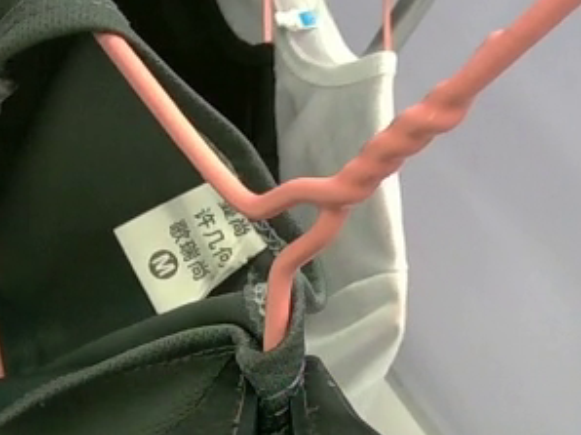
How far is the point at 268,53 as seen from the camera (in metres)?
0.445

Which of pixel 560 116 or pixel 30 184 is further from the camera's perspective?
pixel 560 116

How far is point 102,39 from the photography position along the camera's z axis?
152mm

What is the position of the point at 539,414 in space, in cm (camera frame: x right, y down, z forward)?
(23.3, 18.4, 71.3)

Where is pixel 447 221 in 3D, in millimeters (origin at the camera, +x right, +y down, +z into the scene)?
(148, 4, 729)

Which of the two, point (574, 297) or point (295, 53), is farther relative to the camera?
point (574, 297)

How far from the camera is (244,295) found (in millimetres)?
134

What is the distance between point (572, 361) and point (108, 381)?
0.606m

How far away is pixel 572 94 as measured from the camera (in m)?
0.628

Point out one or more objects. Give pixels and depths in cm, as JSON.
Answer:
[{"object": "small white label", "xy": [186, 250], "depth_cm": 17.3}]

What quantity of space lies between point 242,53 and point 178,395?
1.167ft

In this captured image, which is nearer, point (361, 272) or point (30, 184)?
point (30, 184)

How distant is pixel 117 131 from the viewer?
17.2 cm

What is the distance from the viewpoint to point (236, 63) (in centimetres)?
45.6

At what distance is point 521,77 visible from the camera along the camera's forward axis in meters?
0.651

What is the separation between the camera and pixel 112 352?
0.157 m

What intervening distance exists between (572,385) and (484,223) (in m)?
0.165

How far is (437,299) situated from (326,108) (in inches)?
12.60
